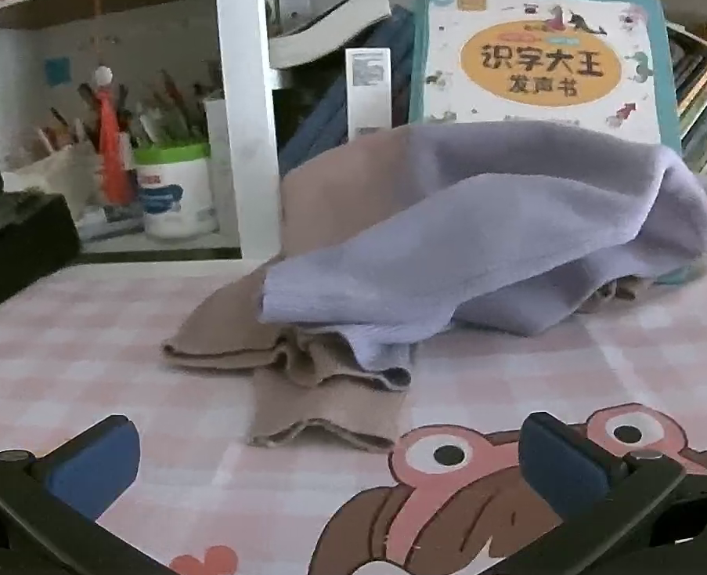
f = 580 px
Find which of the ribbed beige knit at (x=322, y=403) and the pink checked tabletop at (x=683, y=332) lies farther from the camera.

The pink checked tabletop is further.

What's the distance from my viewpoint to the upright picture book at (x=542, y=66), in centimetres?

Looks like 47cm.

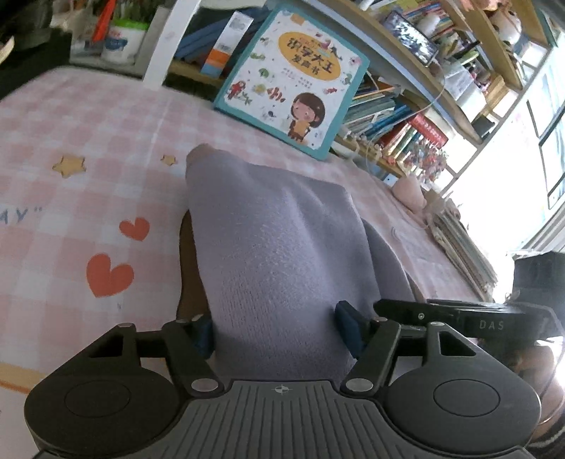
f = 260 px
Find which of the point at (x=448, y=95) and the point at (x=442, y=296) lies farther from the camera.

The point at (x=448, y=95) is further.

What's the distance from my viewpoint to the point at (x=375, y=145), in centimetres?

Looks like 68cm.

